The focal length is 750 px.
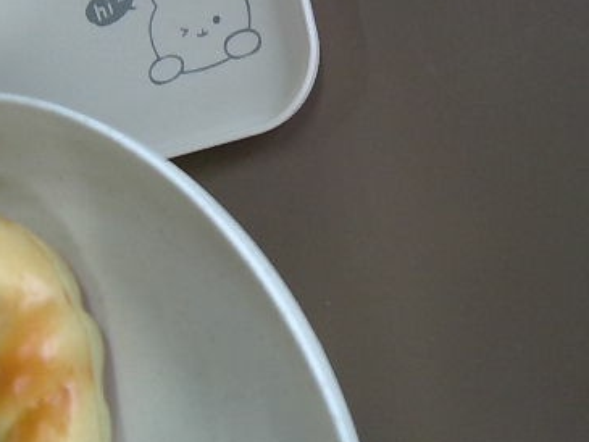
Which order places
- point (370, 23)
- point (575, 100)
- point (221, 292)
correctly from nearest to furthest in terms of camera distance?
point (221, 292)
point (575, 100)
point (370, 23)

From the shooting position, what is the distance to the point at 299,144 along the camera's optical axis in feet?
1.057

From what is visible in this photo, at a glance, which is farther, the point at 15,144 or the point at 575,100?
the point at 575,100

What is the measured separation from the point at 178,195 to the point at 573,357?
0.186m

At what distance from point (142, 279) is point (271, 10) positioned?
17.2 centimetres

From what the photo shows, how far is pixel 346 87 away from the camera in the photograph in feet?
1.020

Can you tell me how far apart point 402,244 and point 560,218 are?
0.207ft

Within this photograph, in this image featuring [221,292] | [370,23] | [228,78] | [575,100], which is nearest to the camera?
[221,292]

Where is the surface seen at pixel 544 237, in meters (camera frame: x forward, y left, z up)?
(0.284, -0.095, -0.006)

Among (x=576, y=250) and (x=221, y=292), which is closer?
(x=221, y=292)

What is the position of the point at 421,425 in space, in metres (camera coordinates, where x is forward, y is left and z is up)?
(0.312, -0.052, -0.083)

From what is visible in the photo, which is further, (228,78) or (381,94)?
(228,78)

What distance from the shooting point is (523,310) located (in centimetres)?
29.0

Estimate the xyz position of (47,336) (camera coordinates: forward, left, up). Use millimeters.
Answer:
(178, 58, -27)

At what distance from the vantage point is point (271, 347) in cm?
16.8

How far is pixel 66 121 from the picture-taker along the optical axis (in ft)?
0.562

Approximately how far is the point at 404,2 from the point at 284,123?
72 millimetres

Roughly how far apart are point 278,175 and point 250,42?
60 millimetres

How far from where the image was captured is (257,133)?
0.314 metres

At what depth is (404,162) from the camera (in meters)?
0.304

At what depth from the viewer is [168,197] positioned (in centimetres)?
16.8

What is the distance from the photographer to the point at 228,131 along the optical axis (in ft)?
1.080

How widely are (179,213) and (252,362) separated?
0.038m
